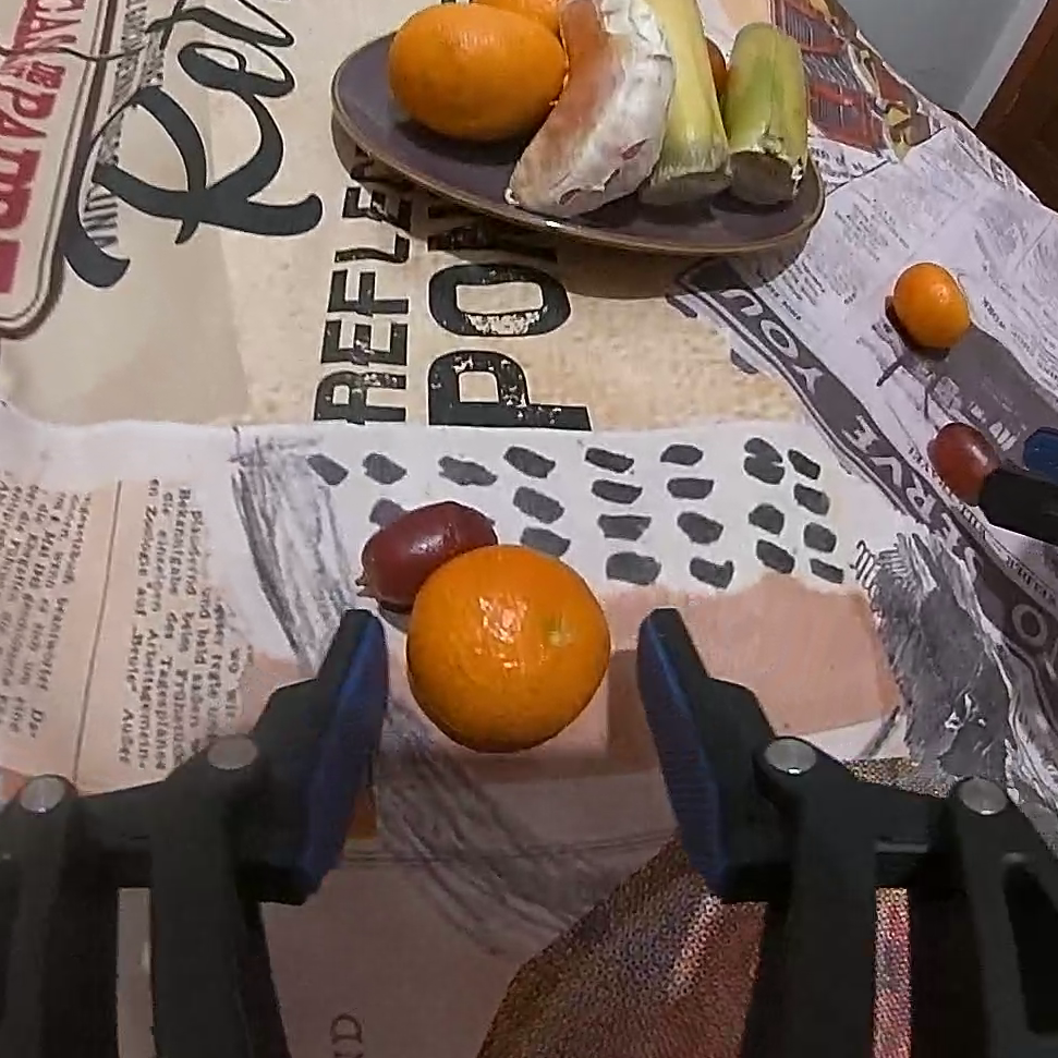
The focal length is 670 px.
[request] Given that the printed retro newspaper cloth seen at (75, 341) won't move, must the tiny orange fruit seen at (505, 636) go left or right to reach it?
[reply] Left.
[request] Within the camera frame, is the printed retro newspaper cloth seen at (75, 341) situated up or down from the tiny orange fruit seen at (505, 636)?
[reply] Up.
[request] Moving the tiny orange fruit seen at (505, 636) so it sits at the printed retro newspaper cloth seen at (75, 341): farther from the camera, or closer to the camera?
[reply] Farther.
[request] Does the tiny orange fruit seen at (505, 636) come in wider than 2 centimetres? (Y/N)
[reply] Y.
